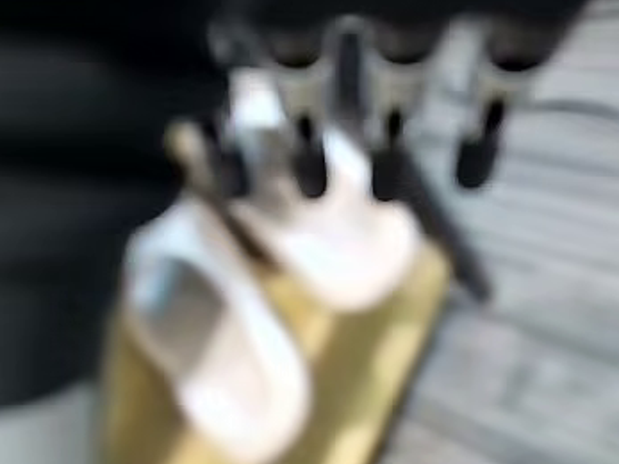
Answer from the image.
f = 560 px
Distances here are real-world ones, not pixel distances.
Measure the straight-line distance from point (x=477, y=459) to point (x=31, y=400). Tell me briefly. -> They're about 59.2 centimetres apart.
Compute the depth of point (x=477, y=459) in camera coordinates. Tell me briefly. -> Maybe 59.8 centimetres.
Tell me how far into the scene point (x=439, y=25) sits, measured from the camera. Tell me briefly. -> That's 9.4 centimetres.
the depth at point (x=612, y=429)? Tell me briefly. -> The camera is 54.7 centimetres from point (x=612, y=429).
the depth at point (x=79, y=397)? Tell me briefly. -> Around 11.0 centimetres.
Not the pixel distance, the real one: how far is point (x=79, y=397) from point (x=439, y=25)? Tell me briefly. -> Around 9.3 centimetres.
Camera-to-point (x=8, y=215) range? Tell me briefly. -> Maybe 7.9 centimetres.
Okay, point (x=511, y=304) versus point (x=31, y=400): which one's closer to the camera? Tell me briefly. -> That's point (x=31, y=400).
